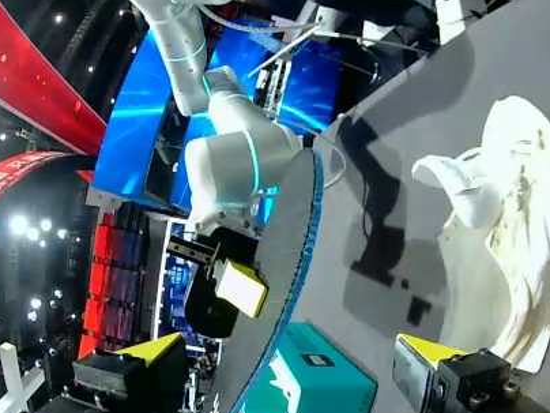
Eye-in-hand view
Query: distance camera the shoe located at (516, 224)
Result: It's about 16.2 centimetres away.
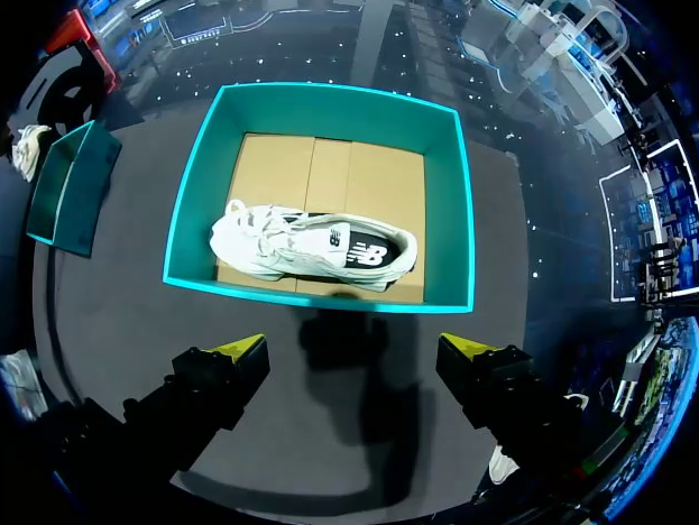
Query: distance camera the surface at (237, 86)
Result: It's about 25.6 centimetres away.
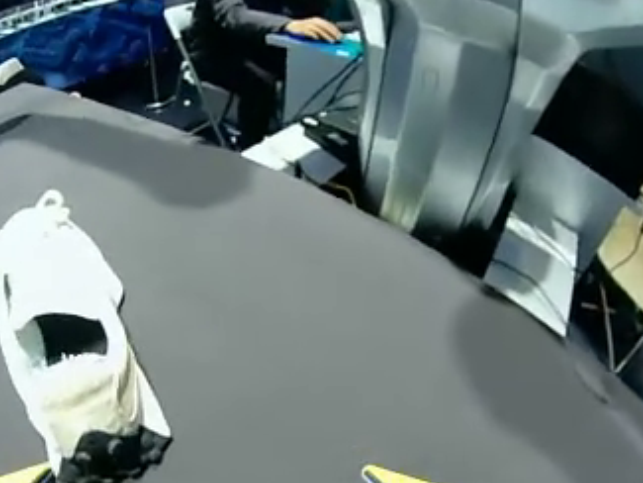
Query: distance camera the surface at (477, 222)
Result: It's about 83.5 centimetres away.
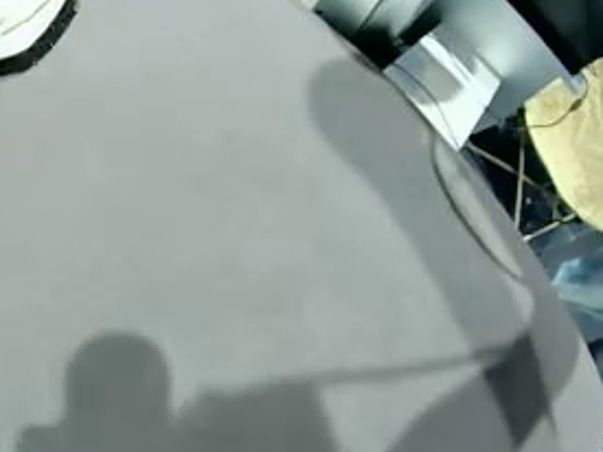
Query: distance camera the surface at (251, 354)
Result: It's about 32.8 centimetres away.
